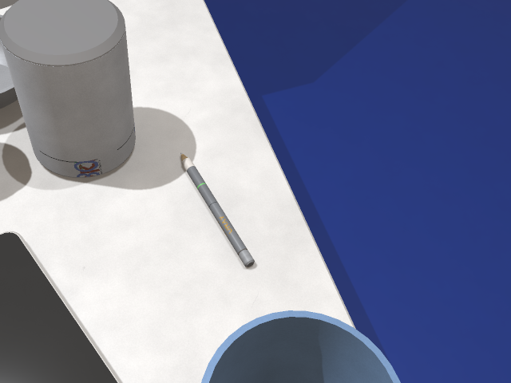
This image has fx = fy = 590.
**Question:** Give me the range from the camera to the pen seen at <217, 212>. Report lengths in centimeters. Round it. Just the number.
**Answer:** 40

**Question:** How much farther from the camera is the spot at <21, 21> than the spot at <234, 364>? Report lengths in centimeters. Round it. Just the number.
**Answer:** 9

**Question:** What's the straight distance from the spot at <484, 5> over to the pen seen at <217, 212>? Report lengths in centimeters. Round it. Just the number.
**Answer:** 164

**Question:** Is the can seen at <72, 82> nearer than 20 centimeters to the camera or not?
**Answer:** No

